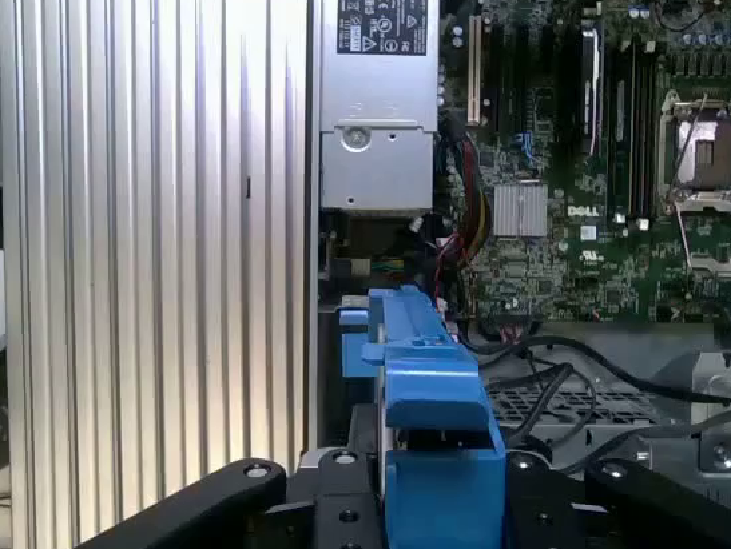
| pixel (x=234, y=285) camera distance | 18.3 inches |
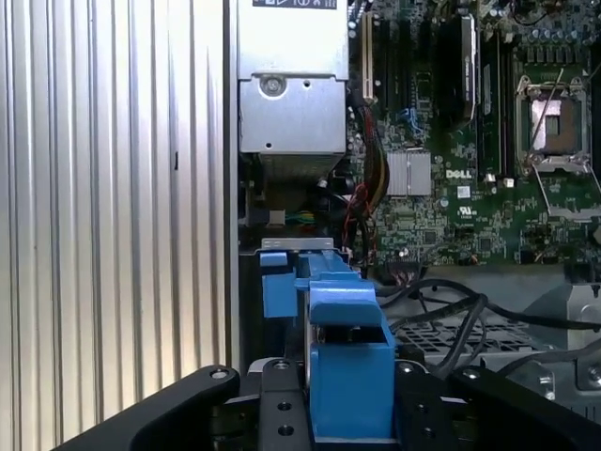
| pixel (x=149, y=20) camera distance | 14.8 inches |
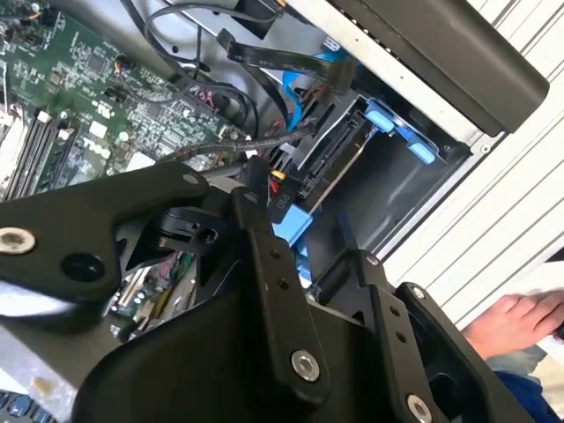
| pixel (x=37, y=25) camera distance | 11.2 inches |
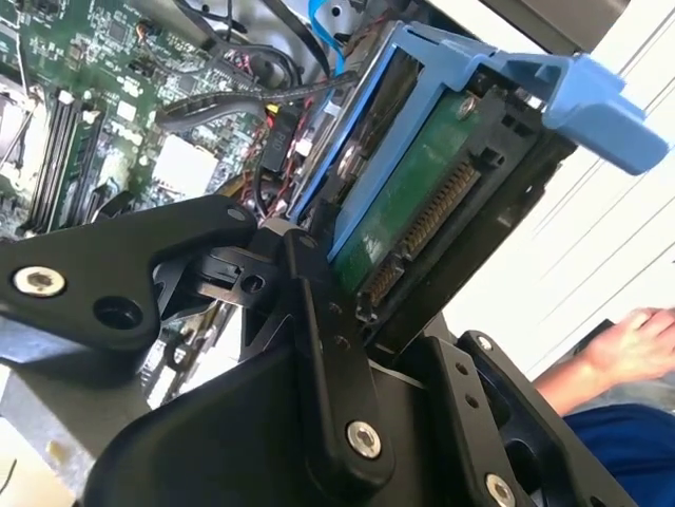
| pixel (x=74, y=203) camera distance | 14.5 inches |
